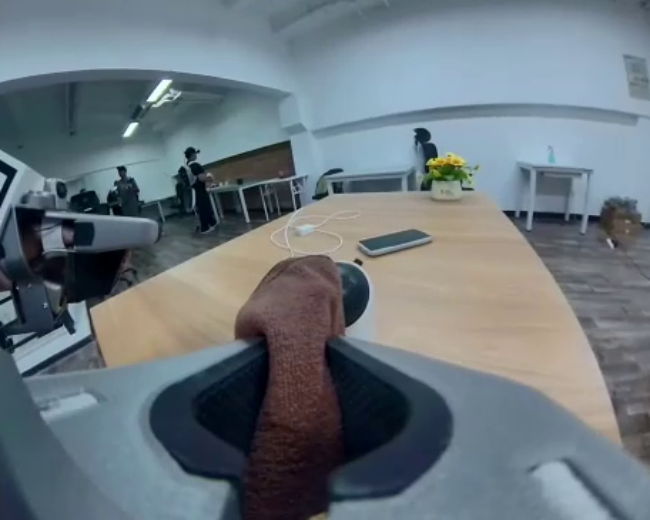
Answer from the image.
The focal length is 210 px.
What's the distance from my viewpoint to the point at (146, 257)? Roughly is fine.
About 280 cm.

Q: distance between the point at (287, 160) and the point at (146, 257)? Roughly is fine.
The distance is about 295 cm.

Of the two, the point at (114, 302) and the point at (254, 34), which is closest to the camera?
It's the point at (114, 302).

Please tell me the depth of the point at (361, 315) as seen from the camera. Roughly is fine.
The camera is 18 cm from the point at (361, 315).

